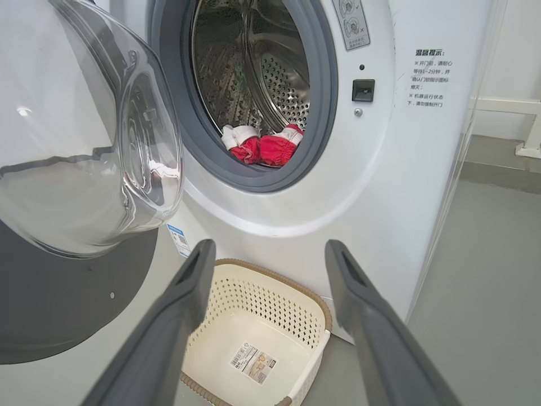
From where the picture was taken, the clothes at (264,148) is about 0.52 meters away.
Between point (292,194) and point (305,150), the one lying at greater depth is point (292,194).
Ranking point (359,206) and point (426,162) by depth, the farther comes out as point (359,206).
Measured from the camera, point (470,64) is 0.23 meters away.
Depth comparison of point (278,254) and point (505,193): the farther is point (505,193).
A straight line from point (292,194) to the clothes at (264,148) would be 0.12 meters long.
